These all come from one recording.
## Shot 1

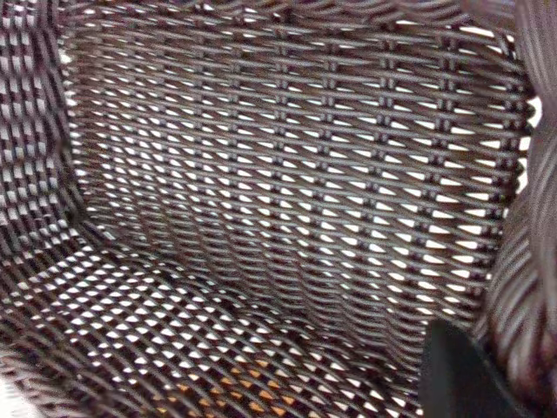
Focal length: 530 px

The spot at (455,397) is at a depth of 9.1cm.
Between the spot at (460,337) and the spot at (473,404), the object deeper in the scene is the spot at (460,337).
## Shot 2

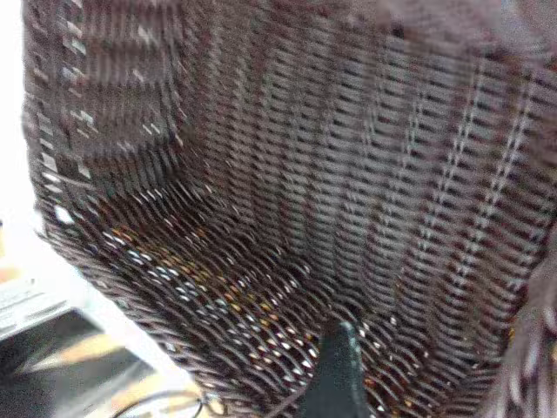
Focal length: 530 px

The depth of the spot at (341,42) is 28.0cm.
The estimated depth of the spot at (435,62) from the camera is 25.0cm.
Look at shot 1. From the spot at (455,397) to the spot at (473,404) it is 0.3cm.
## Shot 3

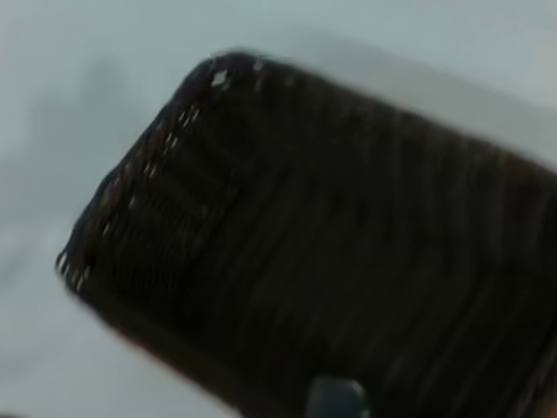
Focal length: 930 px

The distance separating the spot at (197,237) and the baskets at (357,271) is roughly 12.1cm.
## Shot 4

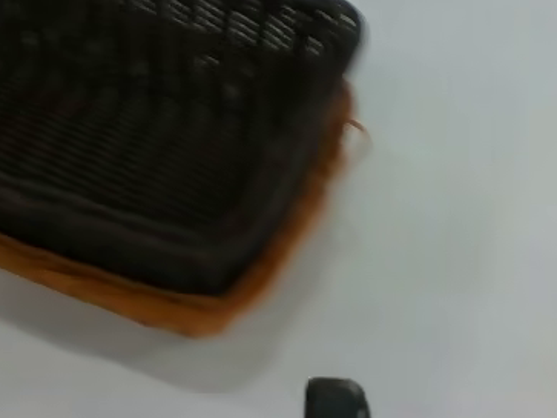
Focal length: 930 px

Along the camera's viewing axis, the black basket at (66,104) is 63.3cm out.
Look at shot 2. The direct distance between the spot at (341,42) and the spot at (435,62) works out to 5.4cm.
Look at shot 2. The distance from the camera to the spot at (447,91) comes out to 25.0cm.
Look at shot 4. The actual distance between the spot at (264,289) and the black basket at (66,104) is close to 22.6cm.
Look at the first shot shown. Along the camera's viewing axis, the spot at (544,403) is 10.8cm out.
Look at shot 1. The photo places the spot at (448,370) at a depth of 10.0cm.
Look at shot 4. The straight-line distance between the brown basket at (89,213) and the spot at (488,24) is 40.2cm.
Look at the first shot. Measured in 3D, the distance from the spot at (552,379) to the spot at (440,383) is 2.7cm.
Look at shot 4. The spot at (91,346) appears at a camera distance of 56.0cm.
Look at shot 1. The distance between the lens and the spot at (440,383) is 9.9cm.
